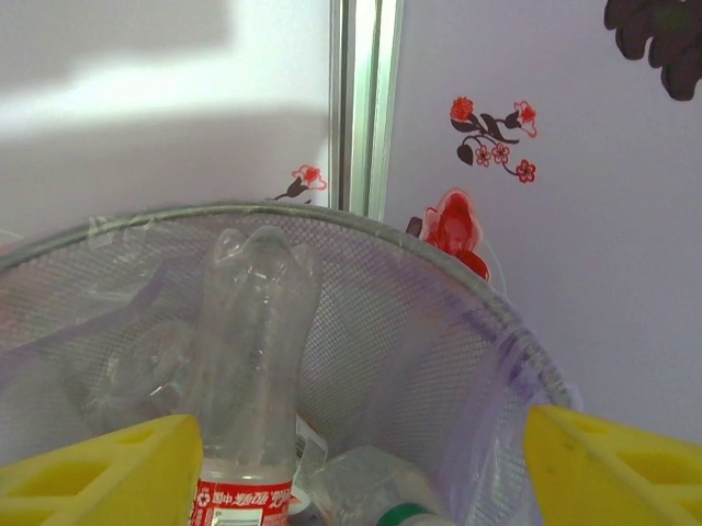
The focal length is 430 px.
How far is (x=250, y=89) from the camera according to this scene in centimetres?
28.6

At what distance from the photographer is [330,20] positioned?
286 millimetres

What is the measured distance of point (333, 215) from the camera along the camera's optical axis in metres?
0.238

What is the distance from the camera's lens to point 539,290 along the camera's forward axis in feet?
0.791

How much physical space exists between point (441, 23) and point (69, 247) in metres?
0.235

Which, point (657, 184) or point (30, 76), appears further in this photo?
point (30, 76)

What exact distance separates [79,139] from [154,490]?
0.816 ft

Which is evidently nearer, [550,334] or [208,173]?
[550,334]

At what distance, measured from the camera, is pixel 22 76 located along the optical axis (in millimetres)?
225

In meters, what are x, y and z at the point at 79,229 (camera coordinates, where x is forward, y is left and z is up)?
(0.216, 0.140, 0.017)

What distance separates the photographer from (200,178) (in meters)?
0.303

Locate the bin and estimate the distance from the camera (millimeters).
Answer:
[483, 329], 185 millimeters

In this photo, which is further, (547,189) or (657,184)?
(547,189)

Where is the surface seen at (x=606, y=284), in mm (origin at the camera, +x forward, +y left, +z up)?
(204, -121, -10)

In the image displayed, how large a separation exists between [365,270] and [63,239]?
0.150 metres

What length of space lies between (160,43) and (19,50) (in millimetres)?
69

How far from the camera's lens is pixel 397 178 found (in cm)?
33.1

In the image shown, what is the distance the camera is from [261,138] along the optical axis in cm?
30.9
